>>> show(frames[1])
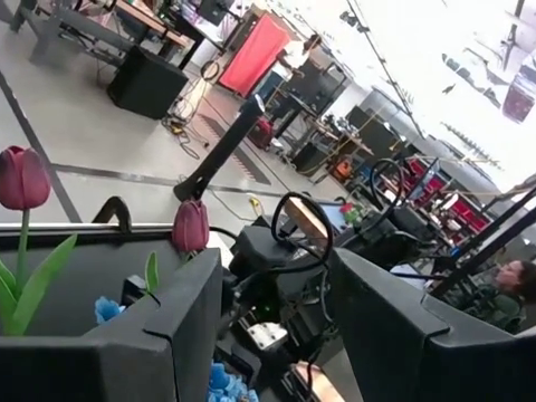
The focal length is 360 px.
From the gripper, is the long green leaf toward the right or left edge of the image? Left.
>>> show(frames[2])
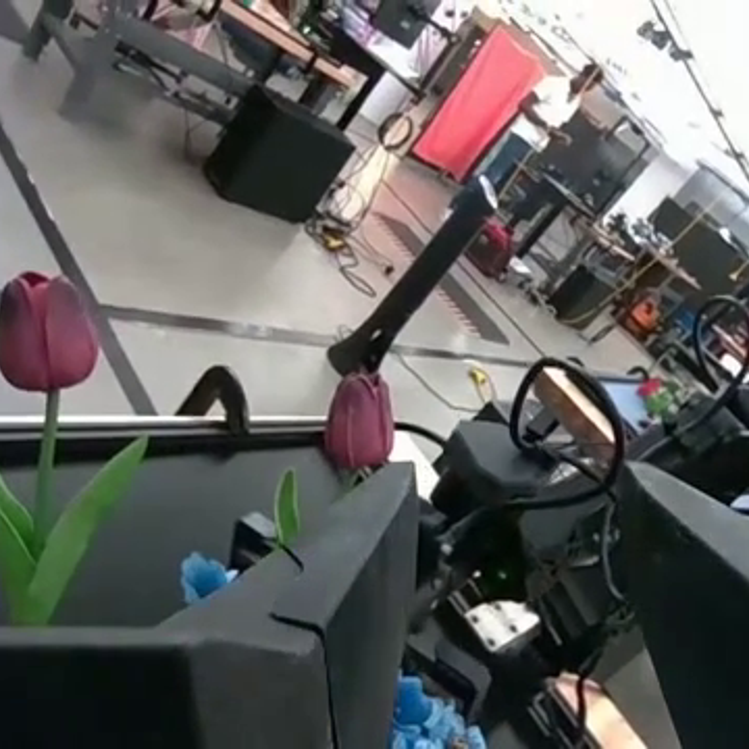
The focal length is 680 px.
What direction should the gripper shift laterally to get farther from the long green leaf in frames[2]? Right.
